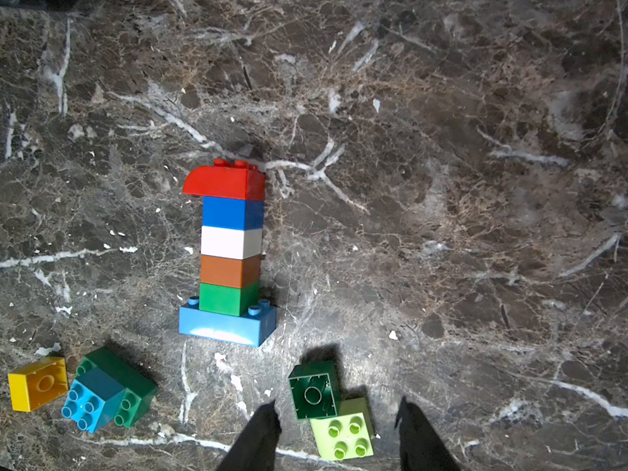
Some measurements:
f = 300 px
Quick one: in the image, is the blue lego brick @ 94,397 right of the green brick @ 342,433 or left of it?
left
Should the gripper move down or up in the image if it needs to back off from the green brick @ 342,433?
up
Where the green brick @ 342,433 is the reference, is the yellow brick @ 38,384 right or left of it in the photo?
left
